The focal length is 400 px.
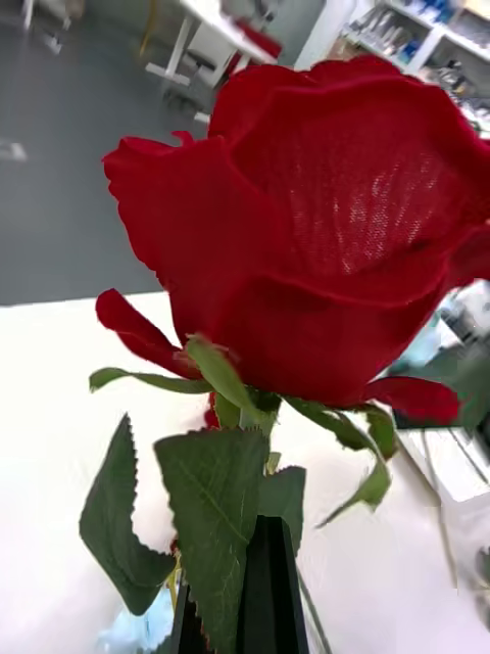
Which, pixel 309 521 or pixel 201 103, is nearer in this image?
pixel 309 521

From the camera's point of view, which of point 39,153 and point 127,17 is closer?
point 39,153

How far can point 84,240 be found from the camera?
1.971 meters

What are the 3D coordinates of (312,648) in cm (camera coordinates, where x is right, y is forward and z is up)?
(6.9, 38.9, -31.6)

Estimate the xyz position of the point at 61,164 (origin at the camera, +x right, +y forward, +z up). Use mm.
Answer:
(-1077, 2364, 972)

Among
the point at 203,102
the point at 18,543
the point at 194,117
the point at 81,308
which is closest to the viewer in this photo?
the point at 18,543

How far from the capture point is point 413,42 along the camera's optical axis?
382.0 cm

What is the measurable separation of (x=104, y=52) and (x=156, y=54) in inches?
26.33

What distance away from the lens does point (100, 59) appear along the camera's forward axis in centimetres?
401.1

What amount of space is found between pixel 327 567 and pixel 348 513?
0.088 metres

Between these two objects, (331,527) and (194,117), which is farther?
(194,117)

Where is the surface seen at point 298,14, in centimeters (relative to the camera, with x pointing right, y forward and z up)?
(61.2, 434.2, 343.1)

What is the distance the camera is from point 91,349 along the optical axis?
514 millimetres

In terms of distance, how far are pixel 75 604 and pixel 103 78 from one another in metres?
4.376

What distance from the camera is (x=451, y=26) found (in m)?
3.602

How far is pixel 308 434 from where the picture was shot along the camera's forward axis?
595 mm

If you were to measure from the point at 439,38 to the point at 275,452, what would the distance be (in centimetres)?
461.6

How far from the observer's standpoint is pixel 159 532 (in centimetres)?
39.7

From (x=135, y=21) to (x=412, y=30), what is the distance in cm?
290.7

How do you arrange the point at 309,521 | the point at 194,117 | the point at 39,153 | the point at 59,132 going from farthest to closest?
1. the point at 194,117
2. the point at 59,132
3. the point at 39,153
4. the point at 309,521

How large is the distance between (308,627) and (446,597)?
22.7 centimetres

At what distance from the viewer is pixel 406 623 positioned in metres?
0.456

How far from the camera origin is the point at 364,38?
4.092m
